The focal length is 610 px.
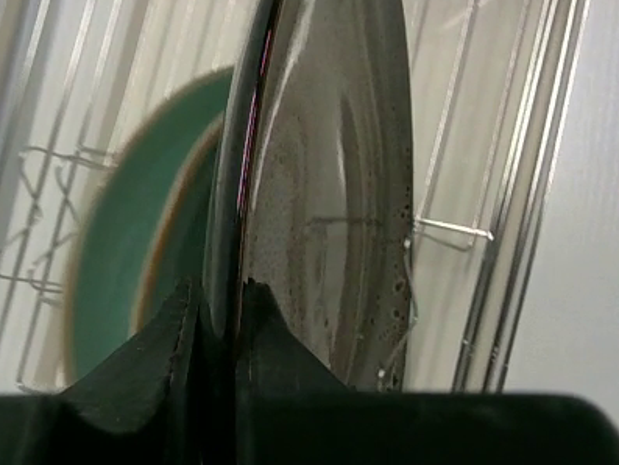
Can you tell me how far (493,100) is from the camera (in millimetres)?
385

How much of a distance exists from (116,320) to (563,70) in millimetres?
318

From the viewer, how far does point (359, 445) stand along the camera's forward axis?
33 millimetres

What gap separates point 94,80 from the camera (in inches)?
17.98

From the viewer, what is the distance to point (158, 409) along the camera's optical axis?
7.2 centimetres

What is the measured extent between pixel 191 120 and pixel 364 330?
0.106 m

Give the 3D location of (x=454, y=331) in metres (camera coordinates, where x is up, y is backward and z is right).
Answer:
(-0.058, -0.371, 0.085)

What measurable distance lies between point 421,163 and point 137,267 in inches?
8.99

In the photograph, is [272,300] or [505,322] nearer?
[272,300]

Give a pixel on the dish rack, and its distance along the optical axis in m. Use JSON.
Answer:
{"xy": [499, 161], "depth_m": 0.378}

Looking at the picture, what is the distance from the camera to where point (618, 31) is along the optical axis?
0.387 metres

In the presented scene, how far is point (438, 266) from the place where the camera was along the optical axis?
38.0 cm

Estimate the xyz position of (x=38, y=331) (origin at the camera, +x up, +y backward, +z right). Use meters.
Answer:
(-0.070, -0.419, -0.193)

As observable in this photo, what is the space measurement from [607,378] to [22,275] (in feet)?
1.295

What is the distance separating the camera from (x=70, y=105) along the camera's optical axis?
0.464 meters

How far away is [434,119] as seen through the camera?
0.394 m

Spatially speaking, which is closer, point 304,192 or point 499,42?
point 304,192

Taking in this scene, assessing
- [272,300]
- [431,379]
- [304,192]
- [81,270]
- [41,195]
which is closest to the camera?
[272,300]
